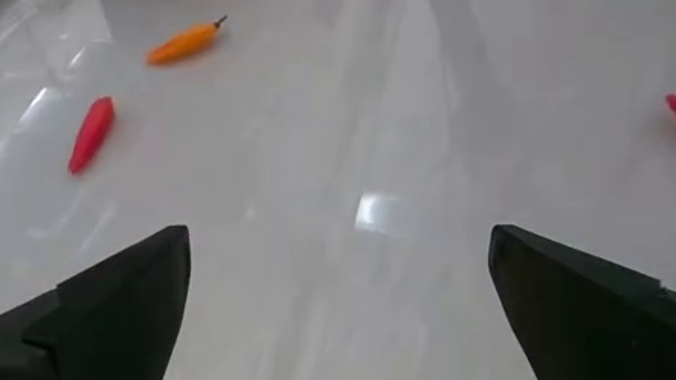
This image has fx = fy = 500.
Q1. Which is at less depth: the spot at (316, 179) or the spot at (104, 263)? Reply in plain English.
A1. It's the spot at (104, 263).

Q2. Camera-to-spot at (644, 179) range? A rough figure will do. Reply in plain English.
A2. I'd say 260 mm.

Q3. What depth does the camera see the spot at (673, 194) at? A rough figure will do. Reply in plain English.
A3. The camera is 254 mm from the spot at (673, 194).

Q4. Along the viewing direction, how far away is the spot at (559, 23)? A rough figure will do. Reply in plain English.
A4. 338 mm or so.

